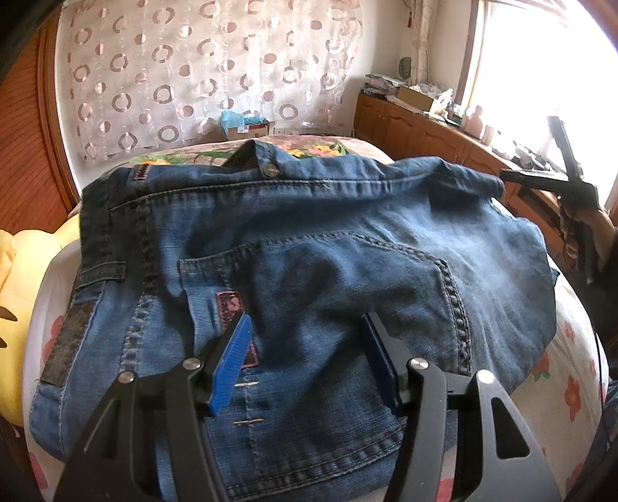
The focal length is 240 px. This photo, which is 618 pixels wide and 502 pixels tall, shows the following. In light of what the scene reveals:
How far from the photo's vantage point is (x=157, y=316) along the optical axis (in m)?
0.13

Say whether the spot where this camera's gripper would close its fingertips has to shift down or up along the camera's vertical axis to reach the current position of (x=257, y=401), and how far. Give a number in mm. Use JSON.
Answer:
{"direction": "down", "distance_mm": 40}

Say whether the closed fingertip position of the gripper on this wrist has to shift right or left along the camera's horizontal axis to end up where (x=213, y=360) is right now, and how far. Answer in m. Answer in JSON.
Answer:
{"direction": "left", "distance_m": 0.034}

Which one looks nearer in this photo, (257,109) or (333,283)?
(333,283)

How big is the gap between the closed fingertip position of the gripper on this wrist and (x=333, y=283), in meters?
0.03

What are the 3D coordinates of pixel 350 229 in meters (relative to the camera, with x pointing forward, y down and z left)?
(0.185, -0.021, -0.034)

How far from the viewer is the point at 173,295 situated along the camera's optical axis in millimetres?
139

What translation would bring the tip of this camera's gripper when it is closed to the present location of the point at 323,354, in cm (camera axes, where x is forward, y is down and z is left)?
(-1.4, 1.6, -0.9)

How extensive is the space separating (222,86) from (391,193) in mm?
1737

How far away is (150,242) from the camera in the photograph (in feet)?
0.47

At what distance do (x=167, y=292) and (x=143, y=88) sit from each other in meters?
1.79

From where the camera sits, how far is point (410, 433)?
0.04m

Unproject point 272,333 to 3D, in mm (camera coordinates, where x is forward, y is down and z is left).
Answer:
(128, 44, 20)

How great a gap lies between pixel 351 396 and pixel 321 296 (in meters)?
0.06

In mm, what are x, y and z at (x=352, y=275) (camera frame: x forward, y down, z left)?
(145, 12, -28)

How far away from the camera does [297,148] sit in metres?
1.07

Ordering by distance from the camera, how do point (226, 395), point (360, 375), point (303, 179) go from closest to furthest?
1. point (226, 395)
2. point (360, 375)
3. point (303, 179)

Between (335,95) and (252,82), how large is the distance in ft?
2.27

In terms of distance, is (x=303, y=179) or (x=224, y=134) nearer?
(x=303, y=179)

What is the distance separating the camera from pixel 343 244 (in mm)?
169

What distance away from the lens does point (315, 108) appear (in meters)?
1.66

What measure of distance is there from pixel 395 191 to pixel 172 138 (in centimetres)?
179.9

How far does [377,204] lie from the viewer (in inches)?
8.15

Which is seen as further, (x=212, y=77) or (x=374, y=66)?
(x=374, y=66)

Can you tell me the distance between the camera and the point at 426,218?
0.21 m

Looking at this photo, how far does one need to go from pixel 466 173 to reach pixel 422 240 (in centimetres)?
15.5

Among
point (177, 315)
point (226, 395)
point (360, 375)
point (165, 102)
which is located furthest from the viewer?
point (165, 102)
